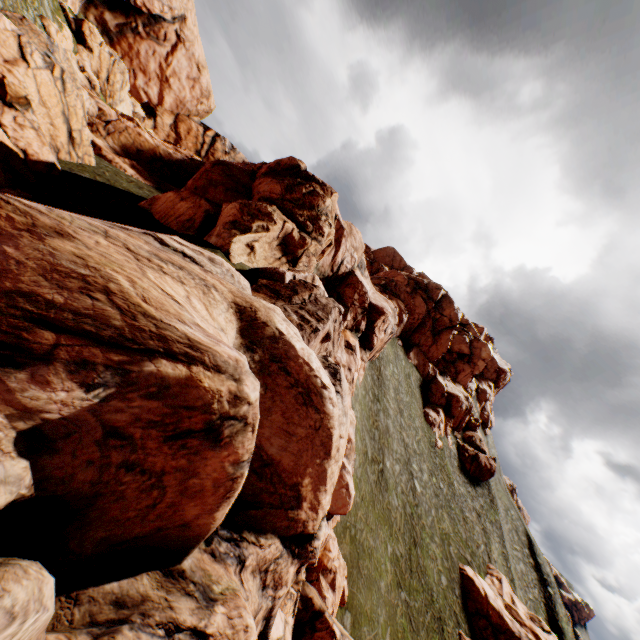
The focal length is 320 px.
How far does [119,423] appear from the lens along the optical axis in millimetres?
3234

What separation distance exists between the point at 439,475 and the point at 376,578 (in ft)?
74.5

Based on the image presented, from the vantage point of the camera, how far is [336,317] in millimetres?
13961

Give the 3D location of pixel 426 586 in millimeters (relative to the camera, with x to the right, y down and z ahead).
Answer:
(9750, 24399, 29297)

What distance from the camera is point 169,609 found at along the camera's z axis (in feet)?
12.0

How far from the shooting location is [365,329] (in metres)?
30.9

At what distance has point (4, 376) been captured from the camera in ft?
8.75

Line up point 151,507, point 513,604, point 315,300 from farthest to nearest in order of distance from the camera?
point 513,604 > point 315,300 > point 151,507

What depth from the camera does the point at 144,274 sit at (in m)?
4.45

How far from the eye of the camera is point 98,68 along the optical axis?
139 feet

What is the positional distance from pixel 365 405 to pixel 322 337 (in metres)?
20.7

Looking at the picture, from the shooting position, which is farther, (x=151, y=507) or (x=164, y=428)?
(x=151, y=507)

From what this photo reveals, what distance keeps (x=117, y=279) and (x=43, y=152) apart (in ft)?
79.7

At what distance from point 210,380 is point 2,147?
22608 millimetres

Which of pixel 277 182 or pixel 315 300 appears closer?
pixel 315 300

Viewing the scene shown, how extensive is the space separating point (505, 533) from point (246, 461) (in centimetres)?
7487

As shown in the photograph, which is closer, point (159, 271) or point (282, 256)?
point (159, 271)

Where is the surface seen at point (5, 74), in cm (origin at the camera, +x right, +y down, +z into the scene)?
(-1832, -1430, 1864)

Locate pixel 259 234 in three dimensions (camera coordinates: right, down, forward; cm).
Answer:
(-286, -405, 1514)

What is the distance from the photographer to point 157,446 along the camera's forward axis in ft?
11.2

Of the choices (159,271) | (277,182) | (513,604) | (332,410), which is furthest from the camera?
(513,604)

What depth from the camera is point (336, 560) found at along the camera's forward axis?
18.6 meters

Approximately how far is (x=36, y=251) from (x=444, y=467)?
51607 mm
